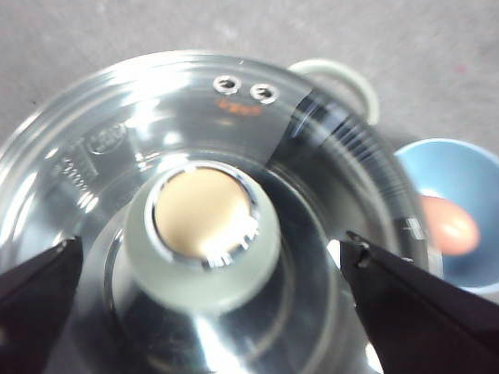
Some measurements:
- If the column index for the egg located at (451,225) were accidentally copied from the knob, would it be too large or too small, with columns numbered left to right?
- too small
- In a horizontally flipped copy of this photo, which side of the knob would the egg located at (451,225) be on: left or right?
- left
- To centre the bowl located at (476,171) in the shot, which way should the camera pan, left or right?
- right
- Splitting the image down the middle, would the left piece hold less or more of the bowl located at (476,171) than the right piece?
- less
